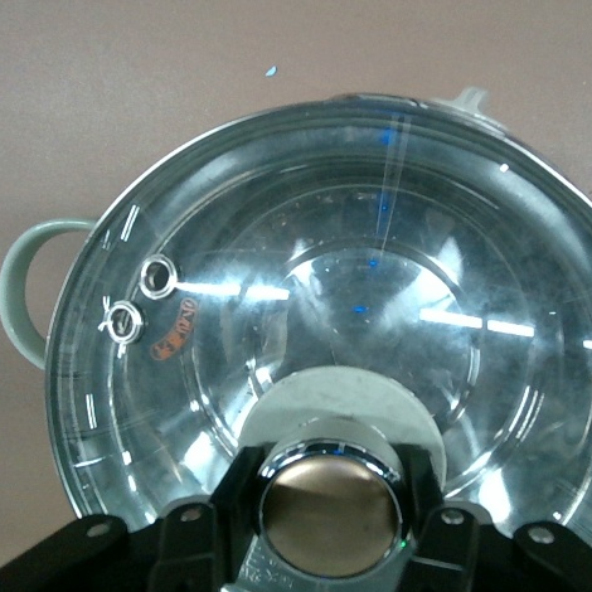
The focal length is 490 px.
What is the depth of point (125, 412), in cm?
19.9
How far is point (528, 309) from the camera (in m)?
0.19
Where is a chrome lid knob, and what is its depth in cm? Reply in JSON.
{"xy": [331, 510], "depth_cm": 13.5}
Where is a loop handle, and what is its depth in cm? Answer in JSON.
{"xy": [19, 294], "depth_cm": 20.3}
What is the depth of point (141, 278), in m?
0.19
